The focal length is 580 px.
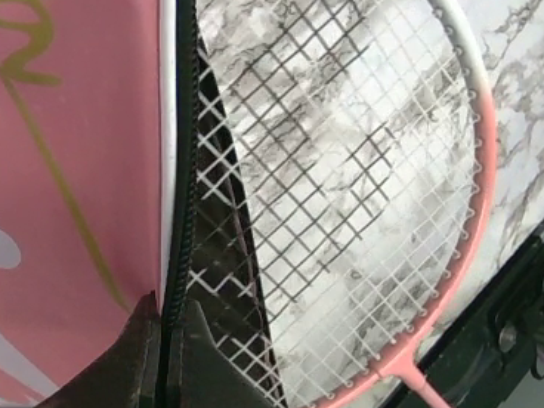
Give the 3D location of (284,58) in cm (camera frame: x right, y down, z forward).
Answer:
(0.7, -9.0, 36.8)

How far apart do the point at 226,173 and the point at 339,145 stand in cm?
9.8

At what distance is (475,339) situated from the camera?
1.864 feet

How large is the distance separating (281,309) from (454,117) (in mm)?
222

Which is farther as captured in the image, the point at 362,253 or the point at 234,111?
the point at 362,253

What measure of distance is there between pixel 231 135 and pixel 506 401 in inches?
17.92

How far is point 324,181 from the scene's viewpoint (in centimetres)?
40.6

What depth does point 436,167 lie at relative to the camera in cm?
48.9

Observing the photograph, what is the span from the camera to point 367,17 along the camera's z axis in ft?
1.354

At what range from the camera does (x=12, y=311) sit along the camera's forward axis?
0.210 meters

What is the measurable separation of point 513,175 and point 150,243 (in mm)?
505

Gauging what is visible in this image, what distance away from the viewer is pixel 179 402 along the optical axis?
3.14 inches

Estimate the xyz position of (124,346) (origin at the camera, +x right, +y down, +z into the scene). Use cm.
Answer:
(-2.7, 2.6, 10.4)

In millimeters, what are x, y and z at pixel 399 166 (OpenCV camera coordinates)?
(95, -28, 457)

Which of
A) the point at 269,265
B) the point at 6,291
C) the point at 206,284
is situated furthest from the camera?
the point at 269,265

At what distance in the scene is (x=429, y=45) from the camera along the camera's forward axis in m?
0.461

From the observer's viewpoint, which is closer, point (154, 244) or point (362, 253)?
point (154, 244)

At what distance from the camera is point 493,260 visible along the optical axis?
0.567 metres

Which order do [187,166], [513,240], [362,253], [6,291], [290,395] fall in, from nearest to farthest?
[187,166]
[6,291]
[290,395]
[362,253]
[513,240]

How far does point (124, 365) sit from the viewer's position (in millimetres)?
94

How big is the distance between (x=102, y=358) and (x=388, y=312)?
40.0cm

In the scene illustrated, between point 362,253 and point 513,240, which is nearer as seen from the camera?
point 362,253

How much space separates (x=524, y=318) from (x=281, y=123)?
0.378m
